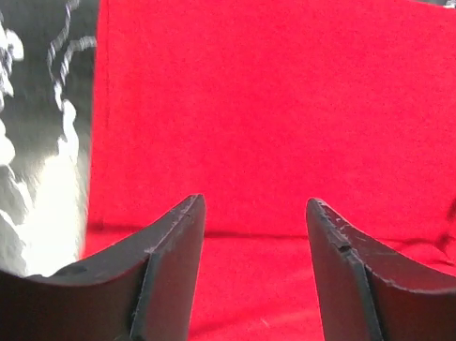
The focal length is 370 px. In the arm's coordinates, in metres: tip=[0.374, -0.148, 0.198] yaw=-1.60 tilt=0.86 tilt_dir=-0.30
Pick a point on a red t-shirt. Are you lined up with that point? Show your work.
Red t-shirt: pixel (260, 89)
Going straight down, the gripper lands at: (194, 170)
Gap right in the picture ≈ 0.060 m
Gap up in the picture ≈ 0.076 m
Picture right, in the arm's axes = (cos(yaw), sin(yaw)) = (cos(-1.60), sin(-1.60)) = (-0.029, -1.000)
Picture up, in the arm's axes = (-sin(yaw), cos(yaw)) = (1.000, -0.029)
Move = gap right × picture right + gap up × picture up = 0.060 × (-0.029, -1.000) + 0.076 × (1.000, -0.029) = (0.074, -0.062) m
New position = tip + move = (0.374, -0.148) + (0.074, -0.062) = (0.448, -0.210) m
Distance to move = √(0.074² + (-0.062)²) = 0.097 m
Lined up (within 0.02 m)? 0.097 ≥ 0.02, so no
